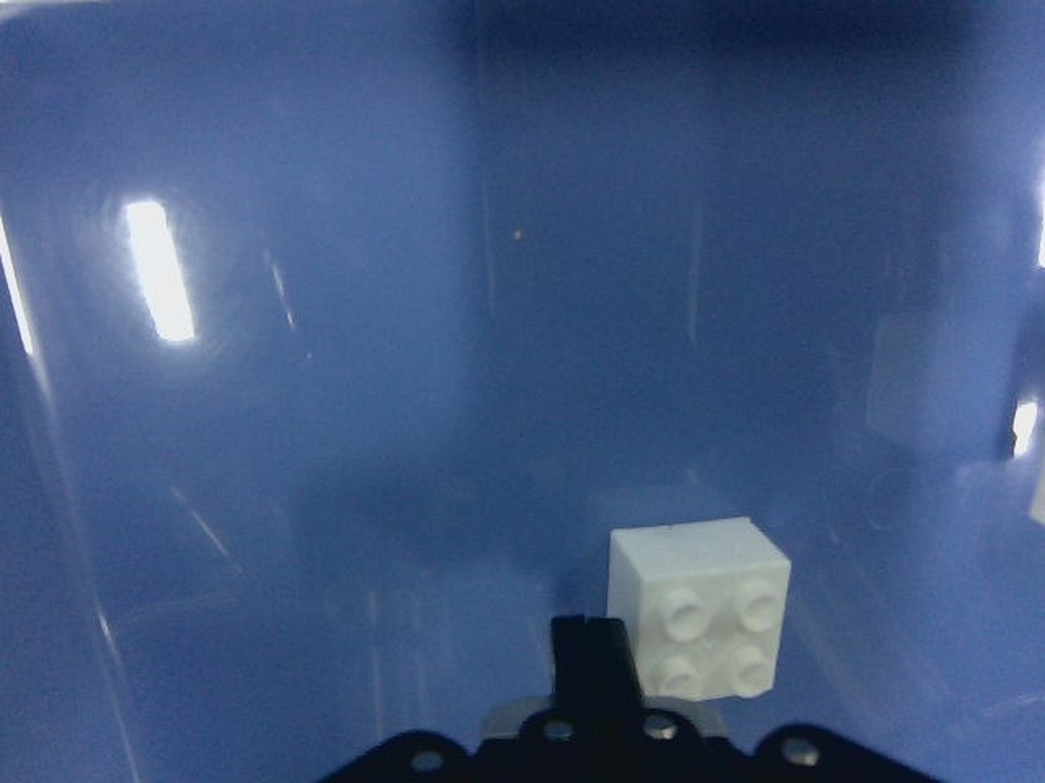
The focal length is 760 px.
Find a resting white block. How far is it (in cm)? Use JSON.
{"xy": [699, 607], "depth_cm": 14.6}
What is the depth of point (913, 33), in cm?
14.3
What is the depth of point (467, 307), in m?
0.142
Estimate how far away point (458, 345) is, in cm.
14.4
